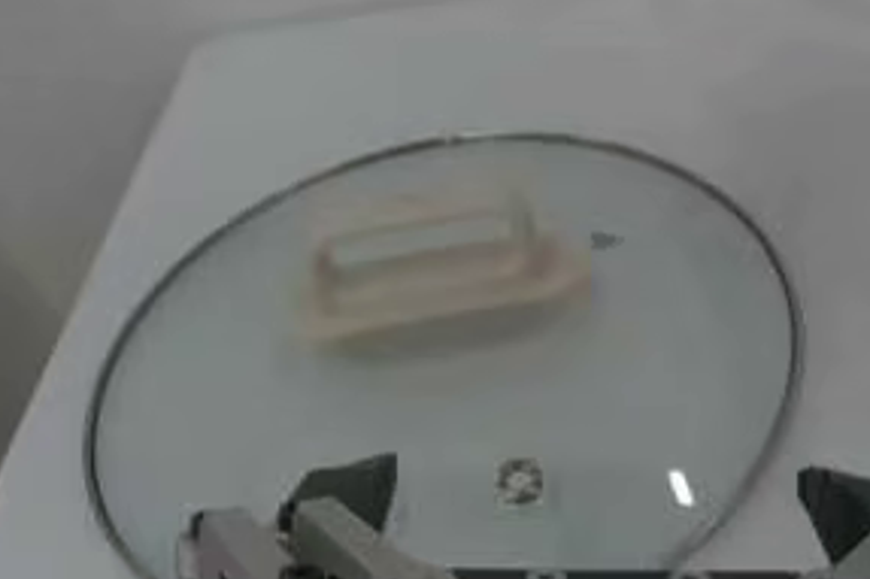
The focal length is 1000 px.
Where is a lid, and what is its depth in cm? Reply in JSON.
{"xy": [498, 307], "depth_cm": 37.1}
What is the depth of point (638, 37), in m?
0.580
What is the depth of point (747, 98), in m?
0.516
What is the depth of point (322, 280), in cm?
37.2
